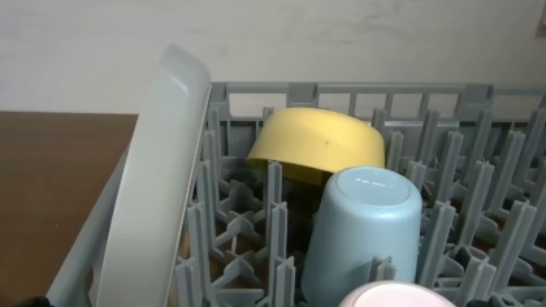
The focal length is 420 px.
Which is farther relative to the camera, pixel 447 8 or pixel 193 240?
pixel 447 8

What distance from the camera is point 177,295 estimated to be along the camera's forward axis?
0.229 m

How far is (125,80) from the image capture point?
597 mm

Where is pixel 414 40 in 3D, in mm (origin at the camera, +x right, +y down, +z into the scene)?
(189, -151, 578)

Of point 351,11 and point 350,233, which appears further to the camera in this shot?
point 351,11

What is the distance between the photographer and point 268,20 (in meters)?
0.566

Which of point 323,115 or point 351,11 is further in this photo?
point 351,11

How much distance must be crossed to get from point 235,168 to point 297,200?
110 mm

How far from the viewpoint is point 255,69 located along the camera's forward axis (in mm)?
594

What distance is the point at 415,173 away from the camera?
13.52 inches

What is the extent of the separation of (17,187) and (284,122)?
1.030 feet

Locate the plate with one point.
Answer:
(148, 232)

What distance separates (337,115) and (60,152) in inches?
14.60

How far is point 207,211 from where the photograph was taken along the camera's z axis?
33.0 centimetres

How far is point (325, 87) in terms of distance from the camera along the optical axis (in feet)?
1.491

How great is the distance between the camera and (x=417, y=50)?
0.583 m

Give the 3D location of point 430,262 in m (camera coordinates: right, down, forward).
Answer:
(0.110, 0.076, 0.296)

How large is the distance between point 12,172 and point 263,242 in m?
0.321
